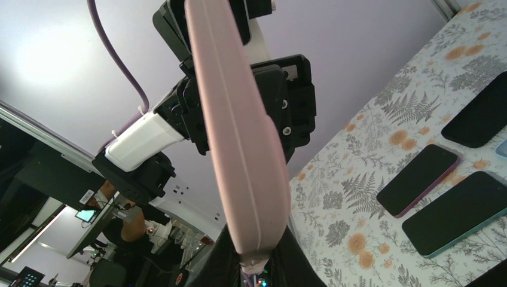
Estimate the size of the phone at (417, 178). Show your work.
Physical size ≈ 14.5 cm
Edges: (385, 208), (447, 151)
Apparent size = √((447 - 385)² + (208 - 151)²) = 84 px
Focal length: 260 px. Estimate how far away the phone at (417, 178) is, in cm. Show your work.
Distance = focal length · physical size / apparent size = 260 · 14.5 / 84 = 44.9 cm
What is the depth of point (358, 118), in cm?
73.6
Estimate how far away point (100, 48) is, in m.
0.694
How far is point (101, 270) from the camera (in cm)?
187.1
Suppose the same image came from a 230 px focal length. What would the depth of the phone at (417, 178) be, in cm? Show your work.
Distance = focal length · physical size / apparent size = 230 · 14.5 / 84 = 39.7 cm
